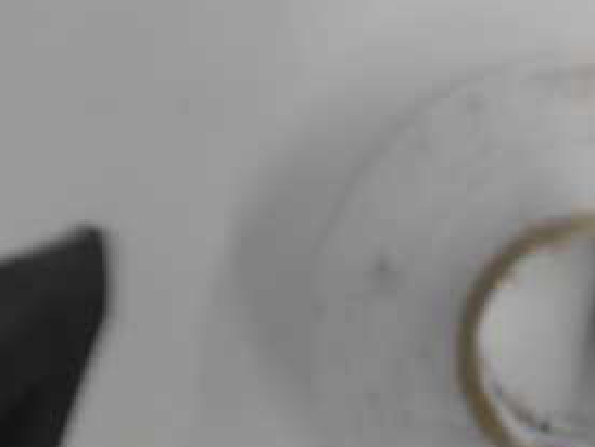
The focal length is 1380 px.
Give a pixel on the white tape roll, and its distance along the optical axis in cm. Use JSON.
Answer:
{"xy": [580, 352], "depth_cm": 18.7}

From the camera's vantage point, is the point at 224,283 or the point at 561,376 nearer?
the point at 561,376

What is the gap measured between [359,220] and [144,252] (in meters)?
0.04

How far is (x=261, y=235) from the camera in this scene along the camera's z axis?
205 millimetres

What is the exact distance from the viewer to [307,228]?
20.4 cm

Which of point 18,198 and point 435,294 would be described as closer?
point 435,294

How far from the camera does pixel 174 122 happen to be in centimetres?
20.5

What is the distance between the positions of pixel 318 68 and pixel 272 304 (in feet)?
0.12

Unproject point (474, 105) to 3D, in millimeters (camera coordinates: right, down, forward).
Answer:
(23, -15, 178)

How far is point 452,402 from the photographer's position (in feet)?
0.60

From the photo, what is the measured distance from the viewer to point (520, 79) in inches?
6.95

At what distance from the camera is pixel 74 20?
0.20 metres

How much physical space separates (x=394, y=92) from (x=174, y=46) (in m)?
0.03

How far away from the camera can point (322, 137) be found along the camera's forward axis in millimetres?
202

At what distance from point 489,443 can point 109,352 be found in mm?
61

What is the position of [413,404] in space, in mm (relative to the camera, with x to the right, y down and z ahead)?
(15, 24, 183)

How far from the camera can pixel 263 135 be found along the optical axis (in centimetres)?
20.3
